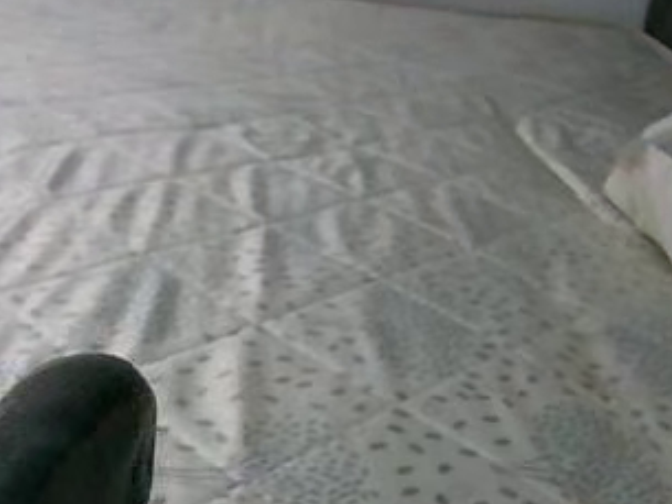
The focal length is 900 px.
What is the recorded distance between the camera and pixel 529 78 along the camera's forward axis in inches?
41.58

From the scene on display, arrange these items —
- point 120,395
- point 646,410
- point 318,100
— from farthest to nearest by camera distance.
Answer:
point 318,100 → point 646,410 → point 120,395

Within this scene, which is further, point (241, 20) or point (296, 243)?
point (241, 20)

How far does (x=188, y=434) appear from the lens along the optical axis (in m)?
0.391

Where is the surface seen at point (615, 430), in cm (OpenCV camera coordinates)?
(14.0, 8.9, 43.4)

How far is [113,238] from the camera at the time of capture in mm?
558

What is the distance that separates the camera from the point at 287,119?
81.4 cm

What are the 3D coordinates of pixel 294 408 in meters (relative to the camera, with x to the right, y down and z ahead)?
(-0.019, 0.074, 0.418)

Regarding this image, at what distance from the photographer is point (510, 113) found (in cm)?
92.9

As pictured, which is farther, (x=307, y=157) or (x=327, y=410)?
(x=307, y=157)

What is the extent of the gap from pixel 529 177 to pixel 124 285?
0.386 m

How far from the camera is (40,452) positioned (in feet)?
0.246

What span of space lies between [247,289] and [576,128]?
50.7cm

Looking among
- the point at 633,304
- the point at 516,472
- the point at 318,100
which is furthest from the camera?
the point at 318,100

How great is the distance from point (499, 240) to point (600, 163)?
0.789 ft

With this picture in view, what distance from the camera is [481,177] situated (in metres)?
0.744

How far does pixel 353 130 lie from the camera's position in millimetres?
815

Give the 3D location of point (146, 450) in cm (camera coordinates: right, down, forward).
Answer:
(-2.1, 2.2, 9.9)

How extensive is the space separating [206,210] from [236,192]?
0.125ft

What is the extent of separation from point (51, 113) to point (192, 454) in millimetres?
454

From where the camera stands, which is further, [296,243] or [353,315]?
[296,243]

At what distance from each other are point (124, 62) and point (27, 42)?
10.4 cm

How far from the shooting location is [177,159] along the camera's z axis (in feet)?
2.282
